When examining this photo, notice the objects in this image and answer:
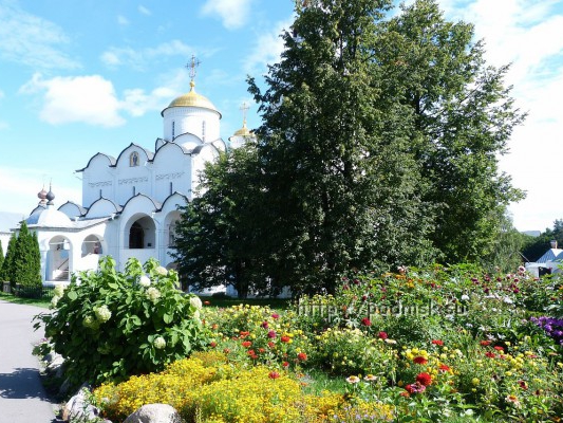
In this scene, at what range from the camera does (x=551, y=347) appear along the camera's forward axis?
5.21 meters

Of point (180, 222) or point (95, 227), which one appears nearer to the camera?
point (180, 222)

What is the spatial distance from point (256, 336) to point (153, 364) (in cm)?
133

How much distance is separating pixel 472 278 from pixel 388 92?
8.17m

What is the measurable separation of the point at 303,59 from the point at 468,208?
885cm

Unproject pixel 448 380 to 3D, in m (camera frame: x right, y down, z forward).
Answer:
(1.38, 1.40, 3.92)

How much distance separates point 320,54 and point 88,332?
33.5 feet

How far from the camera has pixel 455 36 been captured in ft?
63.0

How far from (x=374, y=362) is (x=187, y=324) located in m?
2.13

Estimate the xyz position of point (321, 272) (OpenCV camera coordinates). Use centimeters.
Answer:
(109, 164, 1283)

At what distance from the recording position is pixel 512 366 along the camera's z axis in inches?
173

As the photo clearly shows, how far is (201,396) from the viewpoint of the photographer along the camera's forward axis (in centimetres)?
403

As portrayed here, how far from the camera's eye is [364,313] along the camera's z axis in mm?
6850

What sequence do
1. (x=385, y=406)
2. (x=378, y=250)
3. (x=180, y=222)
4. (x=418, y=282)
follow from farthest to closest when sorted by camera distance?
(x=180, y=222) → (x=378, y=250) → (x=418, y=282) → (x=385, y=406)

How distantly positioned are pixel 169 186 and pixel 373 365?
27918mm

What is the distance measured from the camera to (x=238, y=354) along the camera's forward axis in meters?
5.29

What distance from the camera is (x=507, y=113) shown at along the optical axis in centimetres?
1909

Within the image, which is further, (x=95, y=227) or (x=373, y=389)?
(x=95, y=227)

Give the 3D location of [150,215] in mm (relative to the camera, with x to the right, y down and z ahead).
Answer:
(-8184, 231, 29721)

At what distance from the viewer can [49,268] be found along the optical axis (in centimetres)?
3222

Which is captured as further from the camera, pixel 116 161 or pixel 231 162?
pixel 116 161

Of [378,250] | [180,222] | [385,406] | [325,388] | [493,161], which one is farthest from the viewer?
[180,222]

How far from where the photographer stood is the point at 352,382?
3.37 meters
